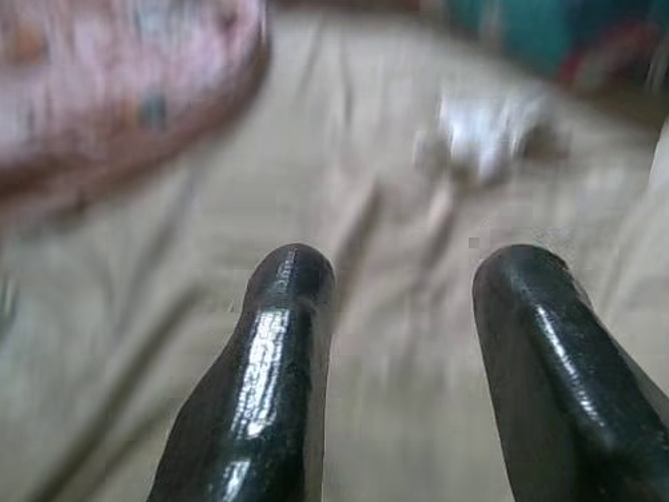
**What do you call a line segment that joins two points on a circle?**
It is called a chord.

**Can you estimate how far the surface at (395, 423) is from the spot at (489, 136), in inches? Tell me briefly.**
About 14.8 inches.

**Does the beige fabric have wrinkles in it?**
Yes, it's visibly wrinkled.

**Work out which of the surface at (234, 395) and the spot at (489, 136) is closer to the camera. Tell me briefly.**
It looks like the surface at (234, 395) is nearer.

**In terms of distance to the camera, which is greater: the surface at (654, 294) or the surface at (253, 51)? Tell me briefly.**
That would be the surface at (253, 51).

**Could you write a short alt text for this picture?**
Gripper reaching over rumpled beige fabric

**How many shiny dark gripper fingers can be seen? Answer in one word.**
Two

